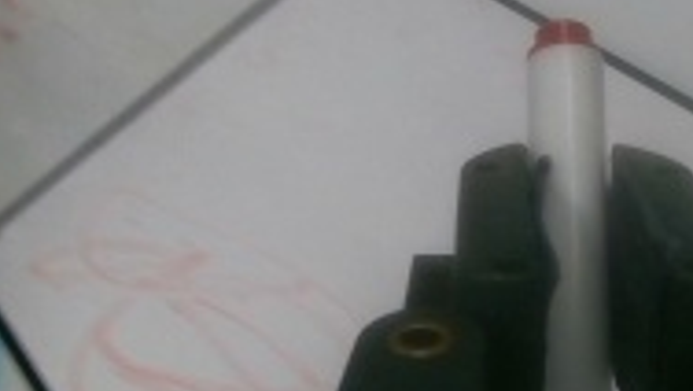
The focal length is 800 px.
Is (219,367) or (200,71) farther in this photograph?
(200,71)

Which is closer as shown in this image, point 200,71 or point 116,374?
point 116,374

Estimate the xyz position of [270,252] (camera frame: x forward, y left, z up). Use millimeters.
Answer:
(208, 18, -14)

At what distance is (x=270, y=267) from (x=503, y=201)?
120mm

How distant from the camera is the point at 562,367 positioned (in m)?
0.09

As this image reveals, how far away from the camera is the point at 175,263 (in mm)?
218

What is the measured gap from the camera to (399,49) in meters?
0.23

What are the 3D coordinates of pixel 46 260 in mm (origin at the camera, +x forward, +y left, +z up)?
(235, 79, -17)

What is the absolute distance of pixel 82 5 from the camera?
301 millimetres

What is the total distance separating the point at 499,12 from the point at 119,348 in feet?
0.43

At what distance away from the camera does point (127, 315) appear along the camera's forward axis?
0.21 meters

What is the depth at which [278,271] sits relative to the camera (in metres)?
0.20

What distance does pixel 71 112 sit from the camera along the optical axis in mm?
272

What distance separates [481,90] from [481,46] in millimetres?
16

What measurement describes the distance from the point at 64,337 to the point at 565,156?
0.16 m

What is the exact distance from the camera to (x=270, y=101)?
23.8 cm

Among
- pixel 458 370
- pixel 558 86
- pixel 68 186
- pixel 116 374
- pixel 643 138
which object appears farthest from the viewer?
pixel 68 186
